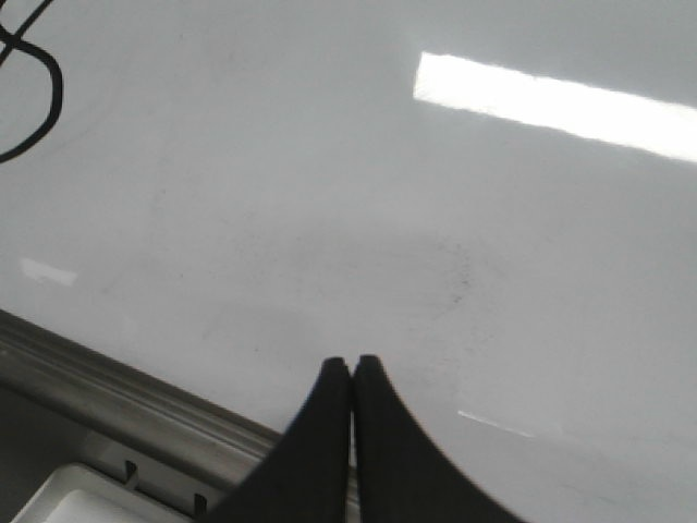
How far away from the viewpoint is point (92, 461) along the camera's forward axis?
289 mm

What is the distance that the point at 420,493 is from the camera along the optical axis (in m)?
0.068

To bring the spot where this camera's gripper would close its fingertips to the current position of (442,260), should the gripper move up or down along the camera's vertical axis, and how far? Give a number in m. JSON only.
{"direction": "up", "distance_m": 0.028}

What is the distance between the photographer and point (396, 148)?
17.2cm

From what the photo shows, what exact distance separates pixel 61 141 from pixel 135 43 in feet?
0.143

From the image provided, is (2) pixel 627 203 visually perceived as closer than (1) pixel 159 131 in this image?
Yes

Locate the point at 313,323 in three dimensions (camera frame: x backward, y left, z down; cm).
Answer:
(-16.8, 1.3, 2.3)

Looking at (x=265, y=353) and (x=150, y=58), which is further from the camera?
(x=150, y=58)

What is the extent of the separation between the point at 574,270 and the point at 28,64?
0.203 meters

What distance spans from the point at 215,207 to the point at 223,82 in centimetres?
4.4

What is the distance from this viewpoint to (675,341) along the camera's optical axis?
15.1 cm

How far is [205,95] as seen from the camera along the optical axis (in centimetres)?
18.5

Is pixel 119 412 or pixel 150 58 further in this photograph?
pixel 150 58

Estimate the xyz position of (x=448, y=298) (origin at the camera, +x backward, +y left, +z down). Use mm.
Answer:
(-163, -29, 15)

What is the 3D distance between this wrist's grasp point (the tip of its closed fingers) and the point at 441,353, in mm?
51

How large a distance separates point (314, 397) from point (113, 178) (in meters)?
0.128

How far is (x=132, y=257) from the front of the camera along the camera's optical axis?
0.179 m

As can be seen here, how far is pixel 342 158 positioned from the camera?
175 mm

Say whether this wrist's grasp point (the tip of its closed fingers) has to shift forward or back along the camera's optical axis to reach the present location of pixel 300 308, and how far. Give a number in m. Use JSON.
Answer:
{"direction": "forward", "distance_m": 0.052}

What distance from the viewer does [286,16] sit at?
185 millimetres

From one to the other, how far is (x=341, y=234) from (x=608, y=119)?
8.9 cm

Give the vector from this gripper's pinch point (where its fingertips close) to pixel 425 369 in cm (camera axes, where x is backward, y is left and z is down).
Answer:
(-4.3, -2.1, 0.4)

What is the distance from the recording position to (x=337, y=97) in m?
0.178

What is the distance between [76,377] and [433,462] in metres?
0.136

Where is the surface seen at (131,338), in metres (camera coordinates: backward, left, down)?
(-0.175, 0.072, 0.029)
